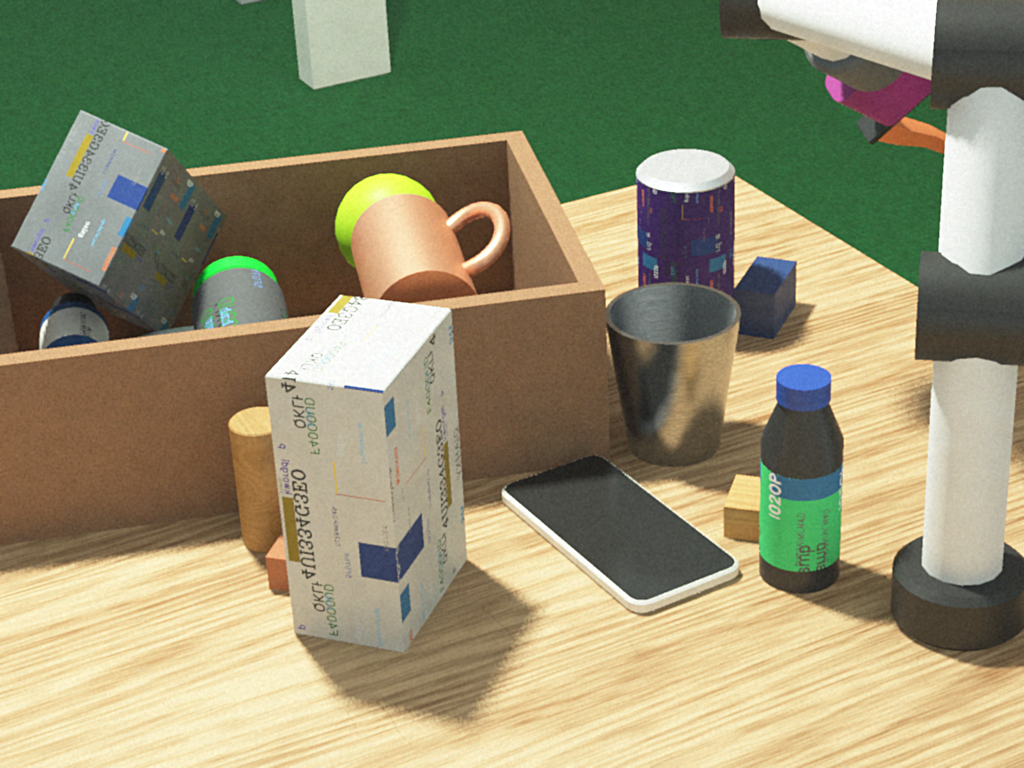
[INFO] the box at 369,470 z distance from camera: 112.2 cm.
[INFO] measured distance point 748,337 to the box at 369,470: 43.6 cm.
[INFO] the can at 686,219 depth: 142.0 cm.
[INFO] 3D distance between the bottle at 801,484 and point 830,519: 3.2 cm.
